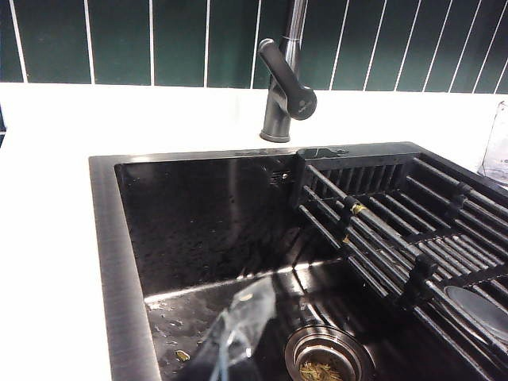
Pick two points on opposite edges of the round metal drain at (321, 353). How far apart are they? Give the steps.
Actual span ≈ 10.8 cm
Edges: (285, 353), (367, 353)
Span in pixels = 367 - 285 = 82 px
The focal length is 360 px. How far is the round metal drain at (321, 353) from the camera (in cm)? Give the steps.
Distance from the camera = focal length * actual span / span in pixels = 360 * 10.8 / 82 = 47.4 cm
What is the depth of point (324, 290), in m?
0.566
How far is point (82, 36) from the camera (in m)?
0.457
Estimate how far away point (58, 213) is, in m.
0.309
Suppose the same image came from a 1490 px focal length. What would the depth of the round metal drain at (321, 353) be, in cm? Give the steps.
Distance from the camera = focal length * actual span / span in pixels = 1490 * 10.8 / 82 = 196.2 cm
